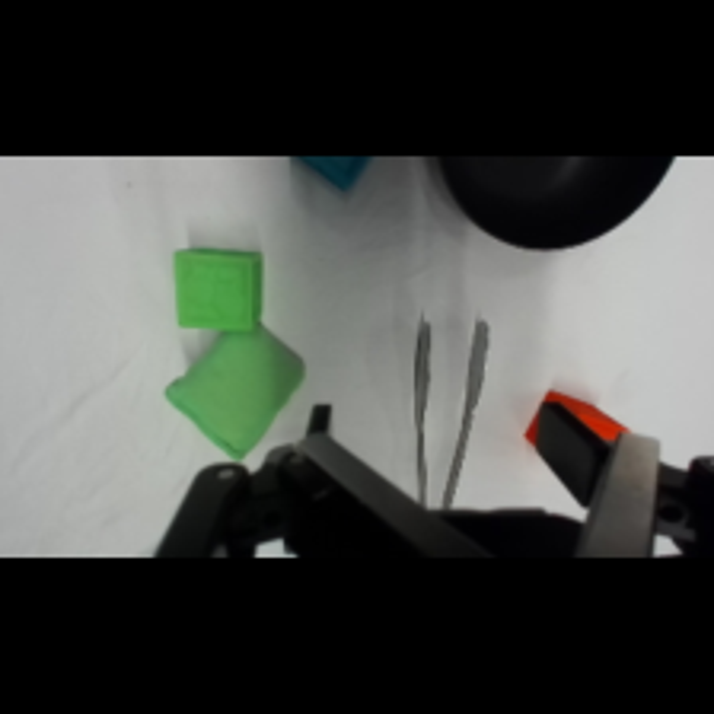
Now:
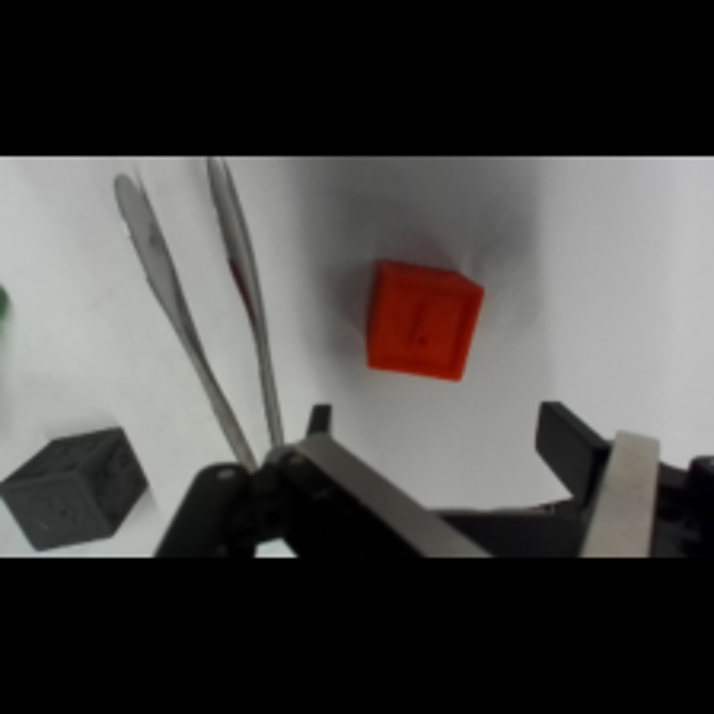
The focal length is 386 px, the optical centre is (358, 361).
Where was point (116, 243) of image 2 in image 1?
[397, 353]
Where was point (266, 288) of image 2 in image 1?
[479, 396]
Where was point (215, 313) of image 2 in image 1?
[441, 405]
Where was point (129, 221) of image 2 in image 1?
[411, 342]
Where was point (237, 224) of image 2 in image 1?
[476, 356]
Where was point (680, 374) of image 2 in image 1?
hidden
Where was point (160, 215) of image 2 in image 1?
[432, 342]
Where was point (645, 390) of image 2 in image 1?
hidden
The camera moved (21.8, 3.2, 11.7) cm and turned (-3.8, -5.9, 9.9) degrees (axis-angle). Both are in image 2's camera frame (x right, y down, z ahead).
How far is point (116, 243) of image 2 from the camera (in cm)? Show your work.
Same point in image 1: (397, 353)
Lens distortion: small
With the camera's turn undone = (397, 353) rotated by (3.8, 5.9, -9.9) degrees = (434, 317)
Disparity in x = 434 - 116 = 318 px
Pixels from centre = 434 - 358 = 76 px
Depth = (focal length × move right - pixels from centre × move ahead) / disparity = (386 × 21.8 - 76 × 11.7) / 318 = (8414.8 - 889.2) / 318 = 7525.6 / 318 = 23.7 cm
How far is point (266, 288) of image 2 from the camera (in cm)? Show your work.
Same point in image 1: (479, 396)
Lens distortion: small
With the camera's turn undone = (479, 396) rotated by (3.8, 5.9, -9.9) degrees = (526, 346)
Disparity in x = 526 - 266 = 260 px
Pixels from centre = 526 - 358 = 168 px
Depth = (focal length × move right - pixels from centre × move ahead) / disparity = (386 × 21.8 - 168 × 11.7) / 260 = (8414.8 - 1965.6) / 260 = 6449.2 / 260 = 24.8 cm
